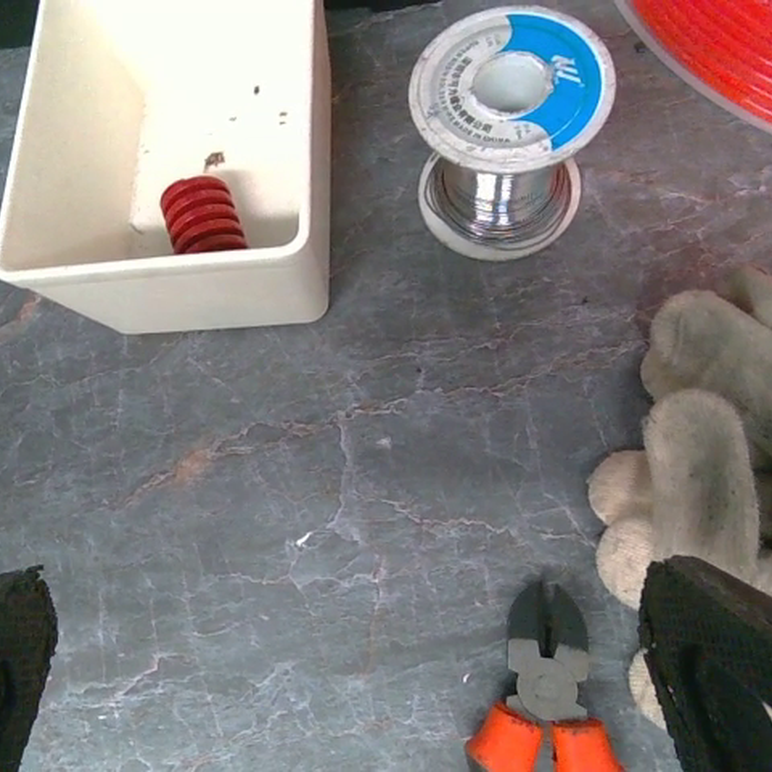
For alignment with the solder spool at (x=512, y=89), the direction of travel is right.
From the look of it, the white bin at (x=143, y=89) is twelve inches from the camera.
The gripper, to aim squarely at the solder spool at (x=512, y=89), must move in the image up.
I can touch the large red spring at (x=197, y=205) with my fingertips by moving two inches left, one inch up and seven inches forward.
Lining up the fingers on the white bin at (x=143, y=89) means moving them four inches left and three inches up.
Moving straight along its axis, the tool tip reaches the level of the solder spool at (x=512, y=89) after six inches.
